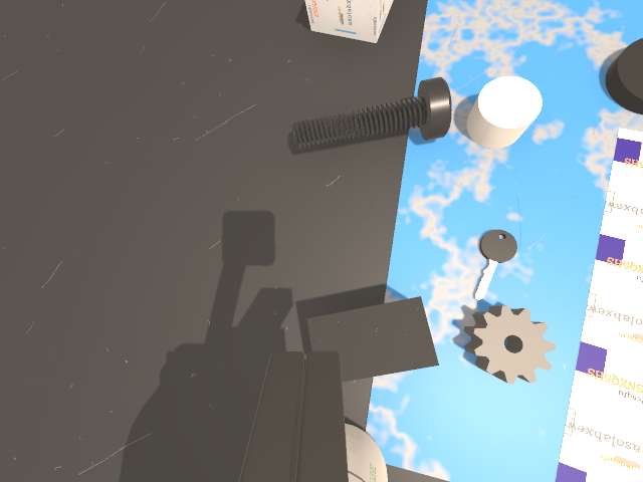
Which ways, and how much each, should the gripper shift so its fingertips land on the cap at (503, 111) in centimetres?
=> Right: 11.7 cm, up: 7.9 cm, forward: 13.8 cm.
How far past the fingertips, in the pointing direction, is the block at (376, 338) in centimetres?
=> 6.0 cm.
Operator question: how far should I jog the arm left/right and up/down to center on the bolt in centimetres?
=> Right: 4.5 cm, up: 7.6 cm.
Could you estimate how far the key is from the camera in centimetres?
=> 20.1 cm.
